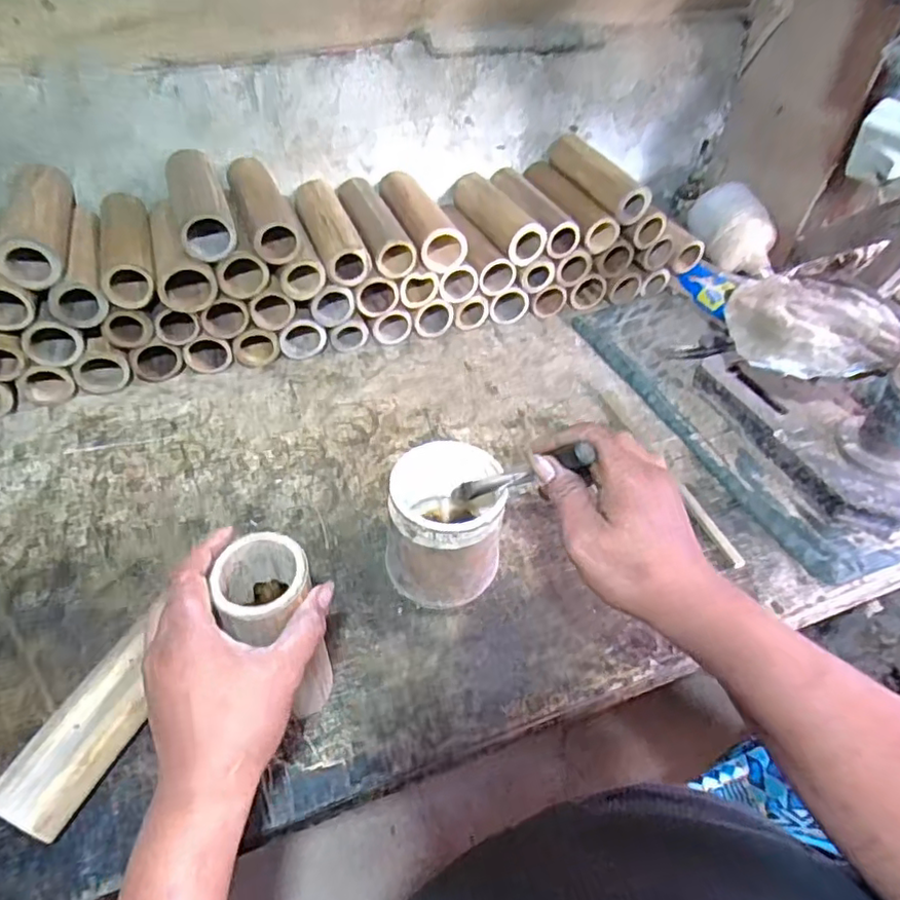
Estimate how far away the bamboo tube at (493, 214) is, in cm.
85.5
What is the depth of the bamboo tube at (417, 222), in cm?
81.1
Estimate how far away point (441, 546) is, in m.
0.513
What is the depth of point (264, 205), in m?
0.714
